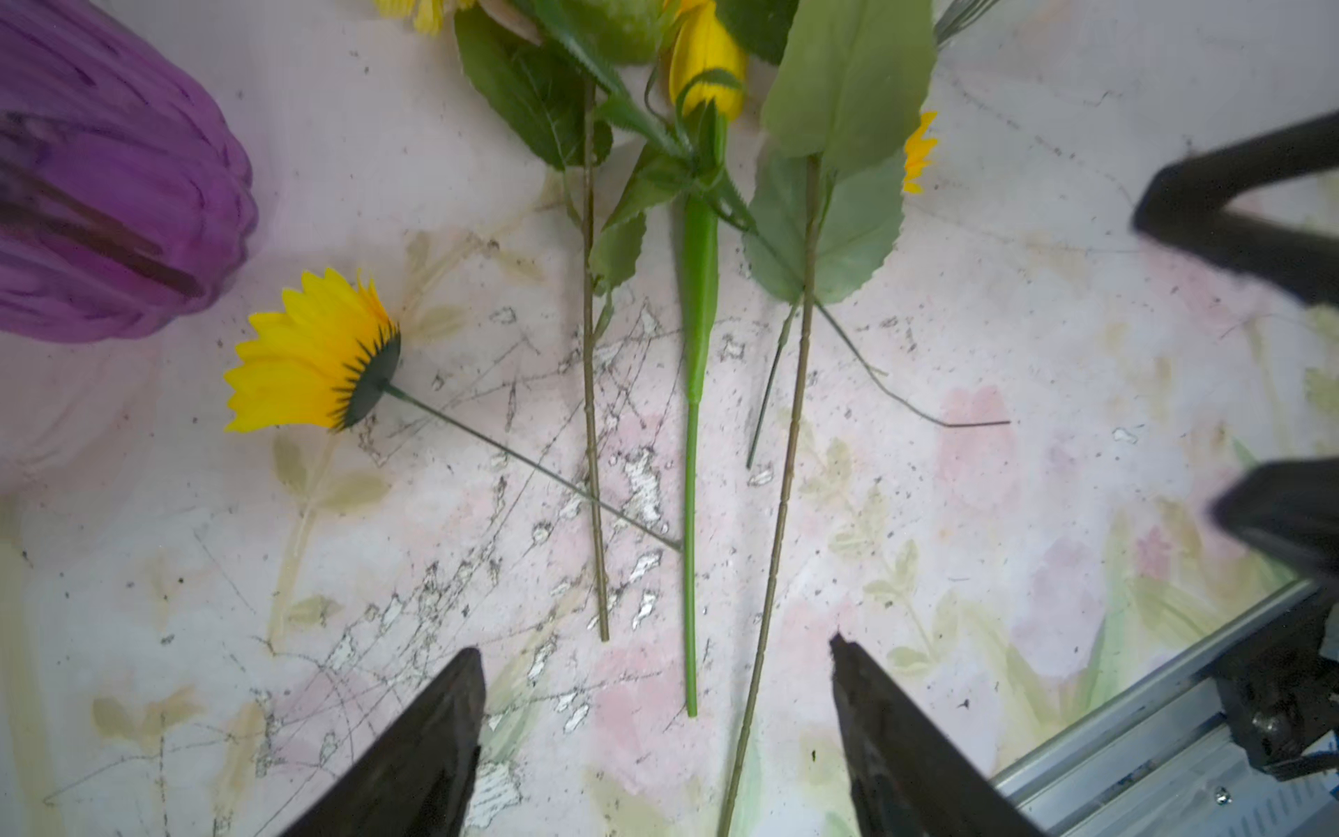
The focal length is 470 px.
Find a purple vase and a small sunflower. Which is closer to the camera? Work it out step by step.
Purple vase: pixel (109, 181), depth ~ 13.9 cm
Small sunflower: pixel (312, 356), depth ~ 16.3 cm
Depths: 13.9 < 16.3
Answer: purple vase
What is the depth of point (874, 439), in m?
0.253
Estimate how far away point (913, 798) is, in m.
0.067
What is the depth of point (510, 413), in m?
0.217
